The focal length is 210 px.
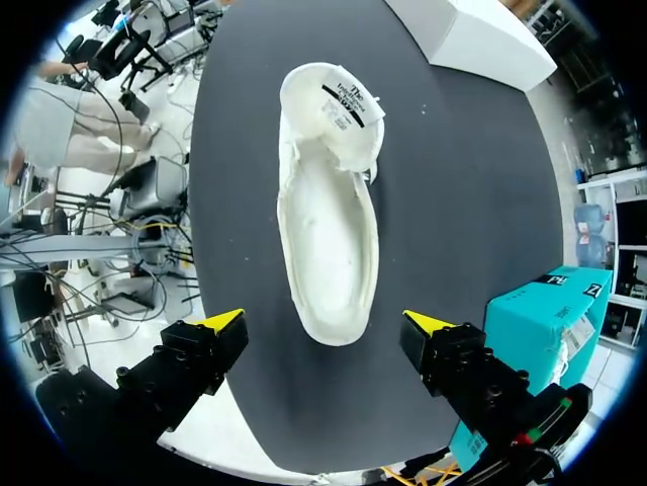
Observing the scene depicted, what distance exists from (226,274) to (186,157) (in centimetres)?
116.2

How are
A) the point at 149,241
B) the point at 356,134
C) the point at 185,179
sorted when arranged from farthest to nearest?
1. the point at 185,179
2. the point at 149,241
3. the point at 356,134

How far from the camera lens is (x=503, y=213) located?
0.803 ft

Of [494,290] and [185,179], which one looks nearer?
[494,290]

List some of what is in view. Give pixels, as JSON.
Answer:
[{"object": "shoe", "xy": [329, 233]}]

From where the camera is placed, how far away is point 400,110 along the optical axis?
24.8 cm

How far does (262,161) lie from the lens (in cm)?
25.3

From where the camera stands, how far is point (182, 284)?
816 millimetres

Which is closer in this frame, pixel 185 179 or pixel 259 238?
pixel 259 238

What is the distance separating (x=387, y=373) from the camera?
0.819 ft

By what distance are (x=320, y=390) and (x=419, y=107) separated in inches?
16.99

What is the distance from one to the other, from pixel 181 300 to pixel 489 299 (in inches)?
42.33

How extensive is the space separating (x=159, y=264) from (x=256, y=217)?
883 millimetres

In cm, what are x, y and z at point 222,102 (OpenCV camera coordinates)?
(-15.6, -20.8, 25.5)

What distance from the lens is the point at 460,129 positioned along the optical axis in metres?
0.246

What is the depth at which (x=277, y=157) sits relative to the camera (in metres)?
0.252

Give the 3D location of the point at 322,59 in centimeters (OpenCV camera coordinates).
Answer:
(-0.2, -28.1, 25.1)

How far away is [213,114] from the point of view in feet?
0.837
